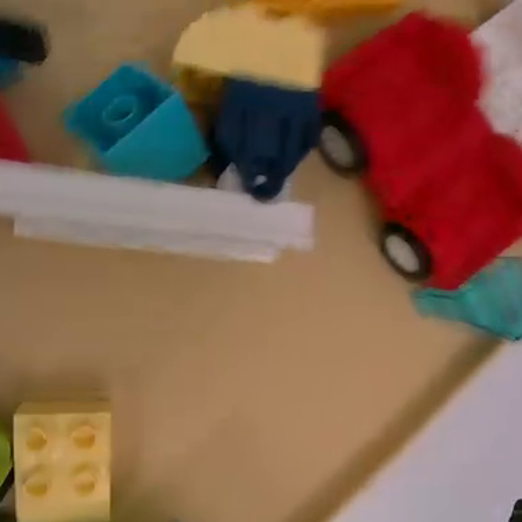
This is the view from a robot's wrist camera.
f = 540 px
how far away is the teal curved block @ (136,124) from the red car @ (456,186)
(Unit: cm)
12.0cm.
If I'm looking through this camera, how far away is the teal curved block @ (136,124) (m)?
0.176m.
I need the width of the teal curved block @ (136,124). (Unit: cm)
4.1cm.
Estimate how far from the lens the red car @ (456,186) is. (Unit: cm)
20.2cm.
